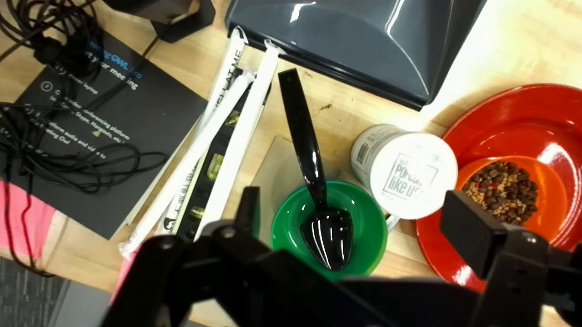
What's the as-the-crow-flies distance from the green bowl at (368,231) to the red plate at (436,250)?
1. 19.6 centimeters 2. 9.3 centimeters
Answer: 2.
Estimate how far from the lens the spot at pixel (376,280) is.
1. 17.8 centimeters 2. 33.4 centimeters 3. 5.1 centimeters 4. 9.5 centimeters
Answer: 4.
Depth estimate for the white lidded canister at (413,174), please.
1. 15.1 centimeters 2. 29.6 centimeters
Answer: 2.
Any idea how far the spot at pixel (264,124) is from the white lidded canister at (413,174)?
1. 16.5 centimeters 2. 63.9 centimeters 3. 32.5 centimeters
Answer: 1.
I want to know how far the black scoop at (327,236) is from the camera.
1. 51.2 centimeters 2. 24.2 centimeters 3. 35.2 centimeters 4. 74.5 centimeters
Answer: 3.
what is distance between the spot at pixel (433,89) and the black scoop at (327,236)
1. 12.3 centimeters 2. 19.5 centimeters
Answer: 2.
